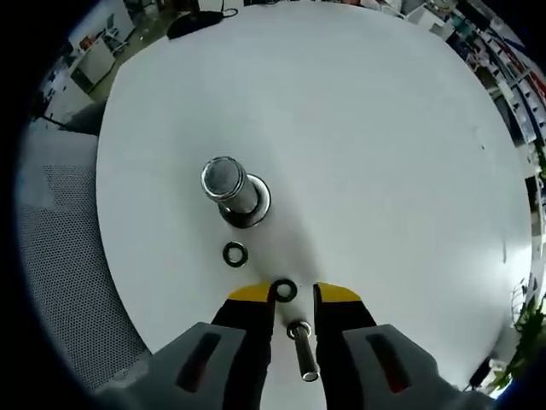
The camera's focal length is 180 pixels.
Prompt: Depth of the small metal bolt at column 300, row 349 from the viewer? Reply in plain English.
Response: Measured from the camera, the small metal bolt at column 300, row 349 is 8.6 centimeters away.

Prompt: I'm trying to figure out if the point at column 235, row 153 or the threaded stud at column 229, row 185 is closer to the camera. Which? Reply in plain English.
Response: Weighing the point at column 235, row 153 against the threaded stud at column 229, row 185 for camera distance, the nearer is the threaded stud at column 229, row 185.

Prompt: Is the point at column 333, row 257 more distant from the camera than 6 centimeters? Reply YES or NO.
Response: YES.

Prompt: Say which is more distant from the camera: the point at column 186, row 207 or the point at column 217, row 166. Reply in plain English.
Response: Between the point at column 186, row 207 and the point at column 217, row 166, the more distant from the lens is the point at column 186, row 207.

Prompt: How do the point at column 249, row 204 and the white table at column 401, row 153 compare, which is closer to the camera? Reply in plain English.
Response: Between the white table at column 401, row 153 and the point at column 249, row 204, the nearer to the camera turns out to be the point at column 249, row 204.

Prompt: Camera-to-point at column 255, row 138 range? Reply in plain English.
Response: From the lens, the point at column 255, row 138 is about 14.3 centimeters away.

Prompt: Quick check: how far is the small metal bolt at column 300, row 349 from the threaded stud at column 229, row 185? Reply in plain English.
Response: The distance separating the small metal bolt at column 300, row 349 and the threaded stud at column 229, row 185 is roughly 10.3 centimeters.

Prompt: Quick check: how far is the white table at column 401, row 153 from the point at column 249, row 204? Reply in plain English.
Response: The 3D distance between the white table at column 401, row 153 and the point at column 249, row 204 comes to 15.5 centimeters.

